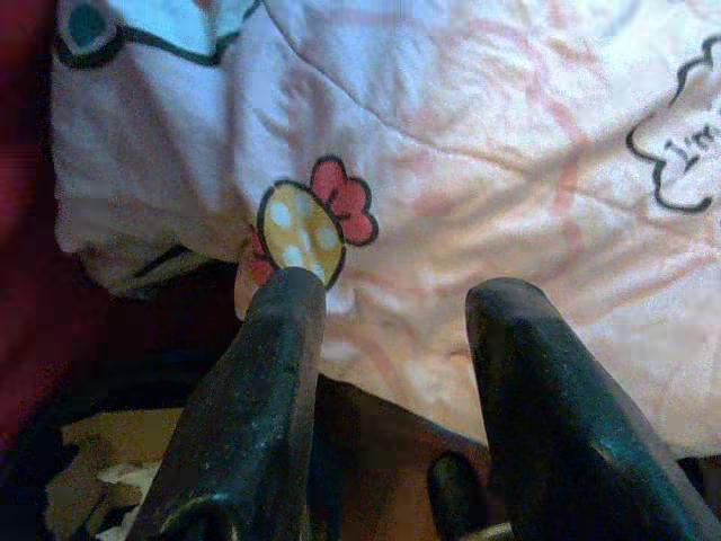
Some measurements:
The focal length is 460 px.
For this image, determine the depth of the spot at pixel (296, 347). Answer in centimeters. 7.0
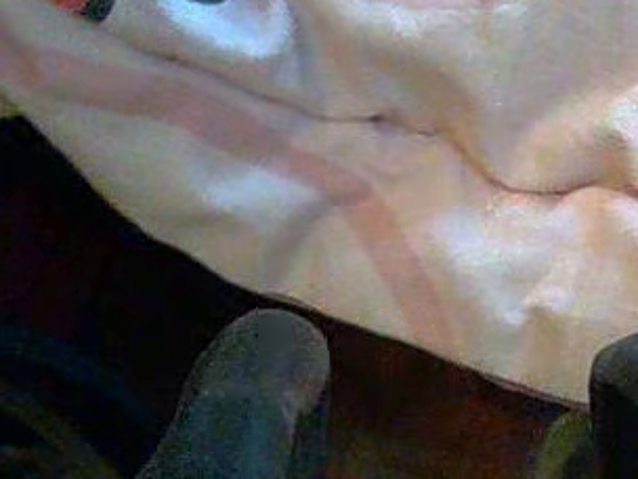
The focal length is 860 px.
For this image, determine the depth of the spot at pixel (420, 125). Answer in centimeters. 20.5
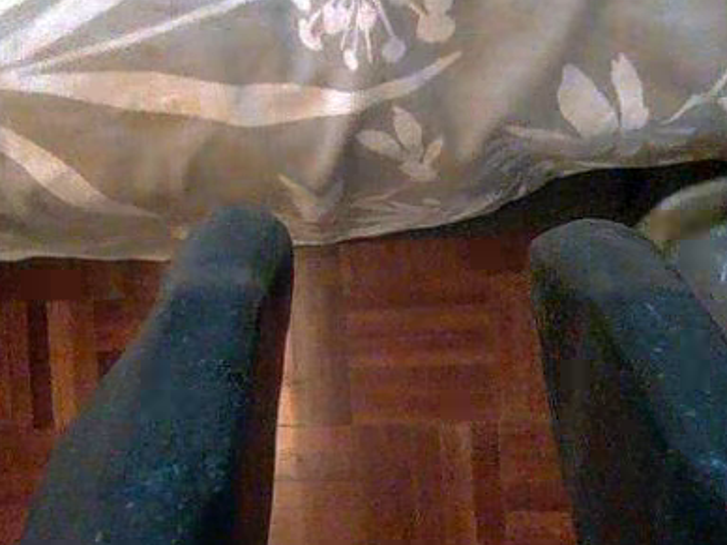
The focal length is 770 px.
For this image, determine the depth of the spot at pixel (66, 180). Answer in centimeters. 28.3
